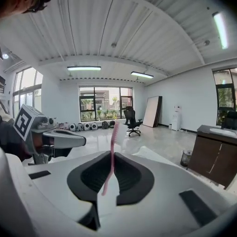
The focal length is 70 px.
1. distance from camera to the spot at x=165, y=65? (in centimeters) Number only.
208.9
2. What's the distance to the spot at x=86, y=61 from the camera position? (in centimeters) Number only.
179.3
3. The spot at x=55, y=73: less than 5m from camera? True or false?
True.
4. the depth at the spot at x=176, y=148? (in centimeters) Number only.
139.1
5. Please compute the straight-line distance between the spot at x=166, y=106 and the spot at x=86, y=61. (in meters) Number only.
3.941
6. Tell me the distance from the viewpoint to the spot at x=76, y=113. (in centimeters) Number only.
320.5
